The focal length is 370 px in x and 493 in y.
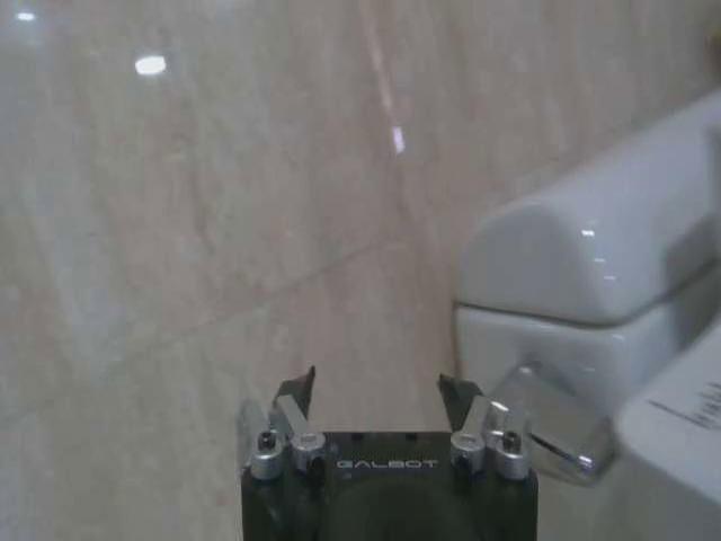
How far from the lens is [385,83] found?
394 mm

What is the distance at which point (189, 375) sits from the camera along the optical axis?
306mm

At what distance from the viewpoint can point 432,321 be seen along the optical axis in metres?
0.38

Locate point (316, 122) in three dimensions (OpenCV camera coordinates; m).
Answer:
(-0.048, -0.114, 0.365)

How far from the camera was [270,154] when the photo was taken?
347 mm

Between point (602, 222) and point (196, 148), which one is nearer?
point (602, 222)

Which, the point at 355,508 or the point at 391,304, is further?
the point at 391,304

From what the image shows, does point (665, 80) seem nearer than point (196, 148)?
No

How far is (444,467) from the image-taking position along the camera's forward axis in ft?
0.41

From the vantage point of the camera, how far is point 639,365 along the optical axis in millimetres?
212

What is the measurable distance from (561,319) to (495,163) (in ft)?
0.70

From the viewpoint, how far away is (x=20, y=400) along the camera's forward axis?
271 millimetres

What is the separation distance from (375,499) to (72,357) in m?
0.28

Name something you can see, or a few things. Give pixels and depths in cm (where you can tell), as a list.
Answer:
- tank (586,254): 22.4 cm
- chrome fitting (552,423)

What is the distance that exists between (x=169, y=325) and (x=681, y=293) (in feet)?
1.19

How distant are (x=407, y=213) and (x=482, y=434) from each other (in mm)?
268

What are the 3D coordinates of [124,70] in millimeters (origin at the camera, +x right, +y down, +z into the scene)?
(-207, -132, 315)

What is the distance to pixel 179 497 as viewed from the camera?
0.29 metres
